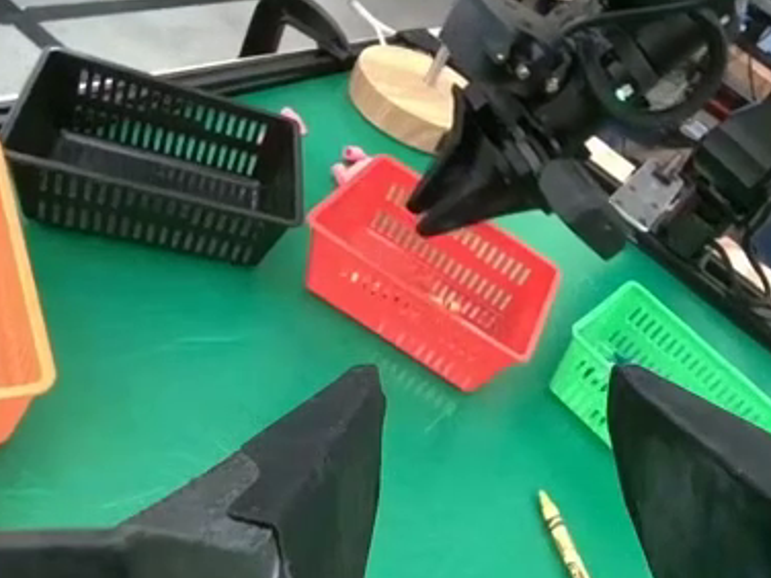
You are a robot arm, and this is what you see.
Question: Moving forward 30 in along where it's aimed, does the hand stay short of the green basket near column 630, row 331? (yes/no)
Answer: no

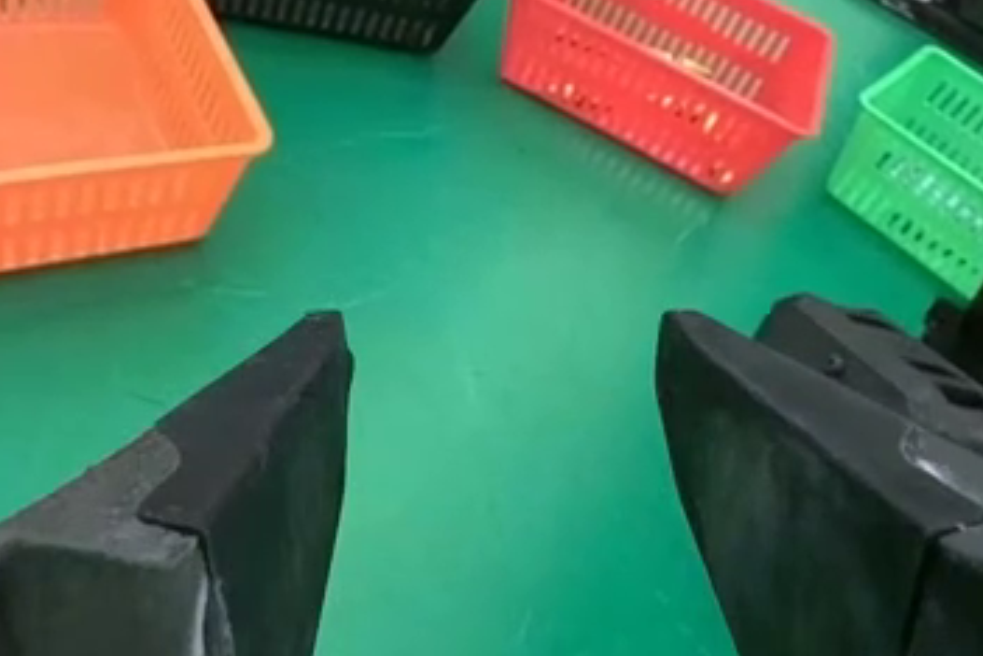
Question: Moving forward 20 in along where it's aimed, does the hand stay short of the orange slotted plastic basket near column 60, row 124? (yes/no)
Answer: no

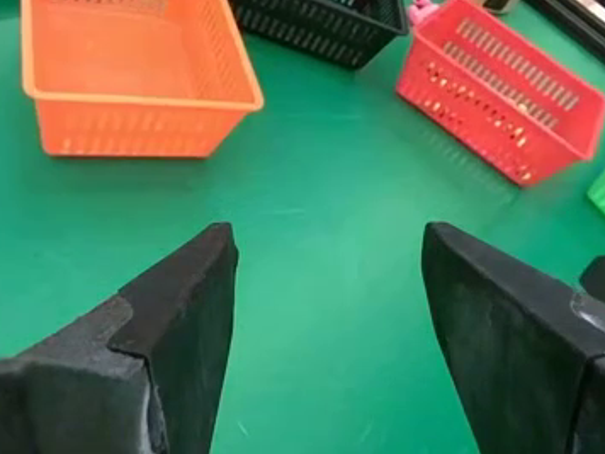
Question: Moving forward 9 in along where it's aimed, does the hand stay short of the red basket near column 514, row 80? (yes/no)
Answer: yes

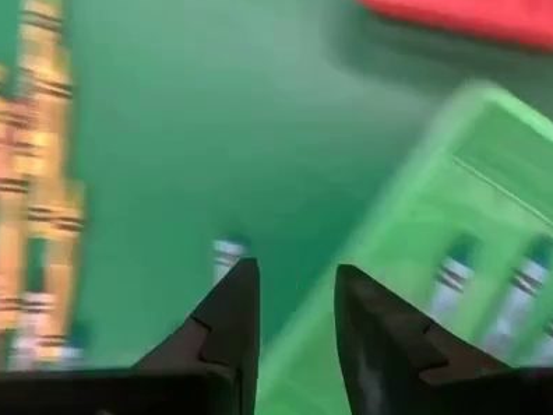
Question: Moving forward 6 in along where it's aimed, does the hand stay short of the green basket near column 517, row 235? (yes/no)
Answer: no

